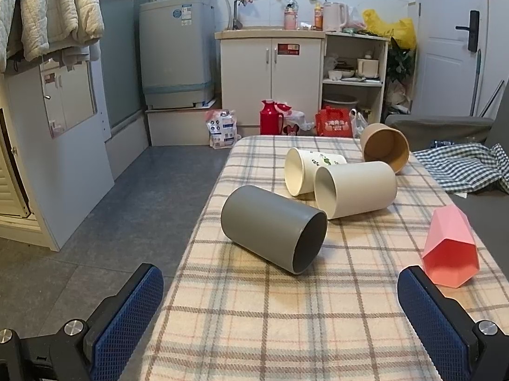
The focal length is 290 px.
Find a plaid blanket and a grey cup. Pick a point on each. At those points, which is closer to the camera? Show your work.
Plaid blanket: pixel (265, 365), depth ≈ 20.0 cm
Grey cup: pixel (286, 231), depth ≈ 27.0 cm
Depths: 20.0 < 27.0
Closer: plaid blanket
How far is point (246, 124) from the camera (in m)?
2.06
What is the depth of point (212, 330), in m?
0.23
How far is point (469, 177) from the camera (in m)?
0.85
